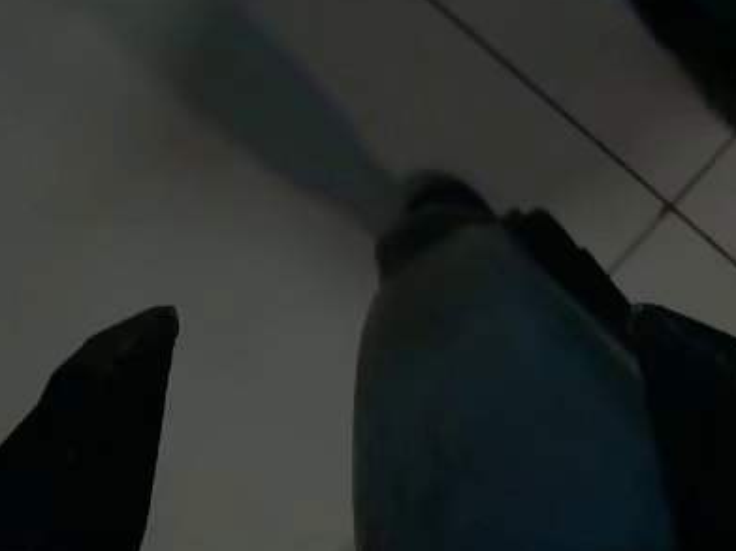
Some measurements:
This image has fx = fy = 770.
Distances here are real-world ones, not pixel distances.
The distance from the spot at pixel column 516, row 121 to the spot at pixel column 480, row 104 is 3 cm.
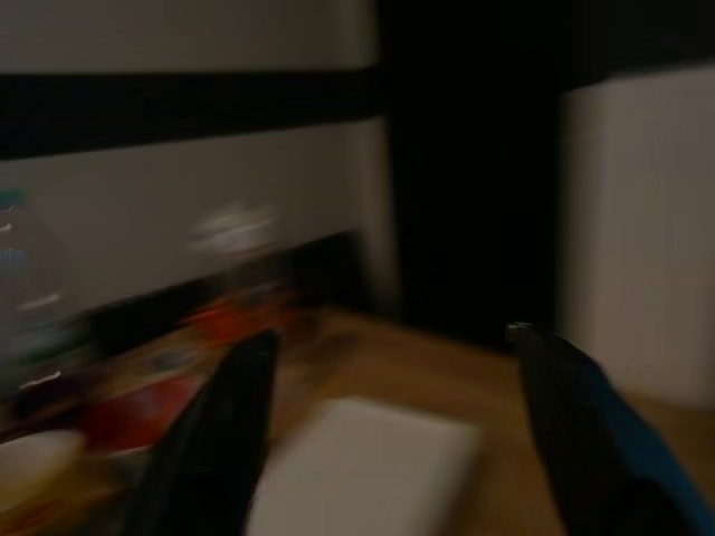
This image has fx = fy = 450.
The distance from the spot at pixel column 572, row 411 to the spot at pixel column 551, row 469 is 1 cm.
